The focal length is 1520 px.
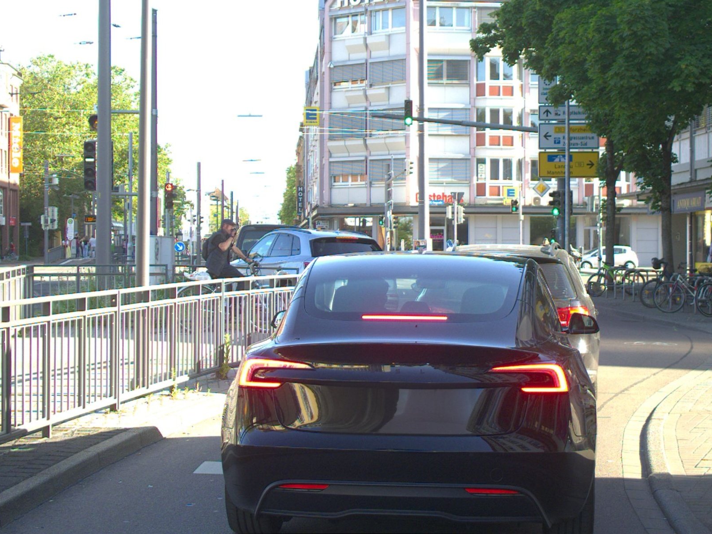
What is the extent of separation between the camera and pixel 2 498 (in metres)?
8.10

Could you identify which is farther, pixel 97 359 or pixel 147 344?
pixel 147 344

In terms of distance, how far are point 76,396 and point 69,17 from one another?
20271 millimetres

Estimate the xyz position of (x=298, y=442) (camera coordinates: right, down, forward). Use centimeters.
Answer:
(-26, 80, 697)

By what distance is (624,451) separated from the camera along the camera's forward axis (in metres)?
11.0

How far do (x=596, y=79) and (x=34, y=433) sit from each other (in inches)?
1022

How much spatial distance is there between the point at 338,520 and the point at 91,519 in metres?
1.92

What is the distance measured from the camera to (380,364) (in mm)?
6831

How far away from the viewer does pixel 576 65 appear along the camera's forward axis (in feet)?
114

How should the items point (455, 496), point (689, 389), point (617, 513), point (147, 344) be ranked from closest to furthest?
point (455, 496) → point (617, 513) → point (147, 344) → point (689, 389)

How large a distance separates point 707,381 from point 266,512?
10.2 metres

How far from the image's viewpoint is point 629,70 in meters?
27.9

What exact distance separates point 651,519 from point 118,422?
4463 mm

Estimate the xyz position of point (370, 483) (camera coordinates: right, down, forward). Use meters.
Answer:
(0.06, 0.96, 6.83)

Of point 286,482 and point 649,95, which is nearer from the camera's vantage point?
point 286,482

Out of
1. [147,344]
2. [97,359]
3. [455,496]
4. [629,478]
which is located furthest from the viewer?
[147,344]

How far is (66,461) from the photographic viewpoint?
375 inches

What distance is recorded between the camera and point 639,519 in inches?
335

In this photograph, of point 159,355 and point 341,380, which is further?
point 159,355

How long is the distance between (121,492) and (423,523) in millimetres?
2800

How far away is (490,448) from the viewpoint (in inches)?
264

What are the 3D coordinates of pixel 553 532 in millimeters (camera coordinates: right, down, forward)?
(979, 1304, 7552)

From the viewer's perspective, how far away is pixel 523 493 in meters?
6.75
